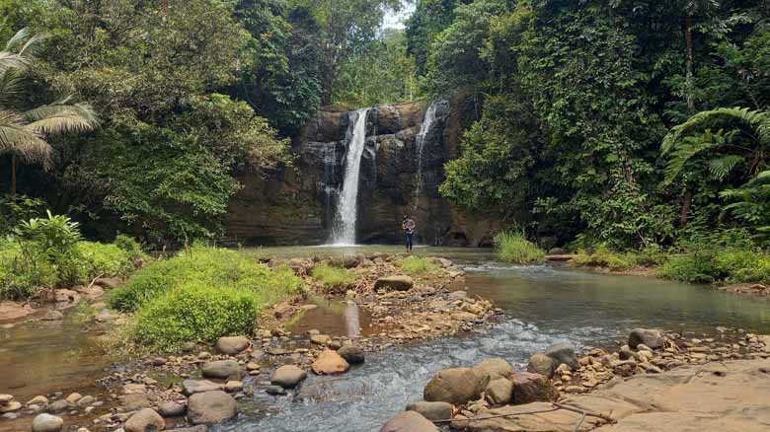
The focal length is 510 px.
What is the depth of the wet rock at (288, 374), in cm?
504.3
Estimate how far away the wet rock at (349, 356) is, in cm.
566.0
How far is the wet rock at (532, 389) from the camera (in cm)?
434.8
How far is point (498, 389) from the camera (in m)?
4.402
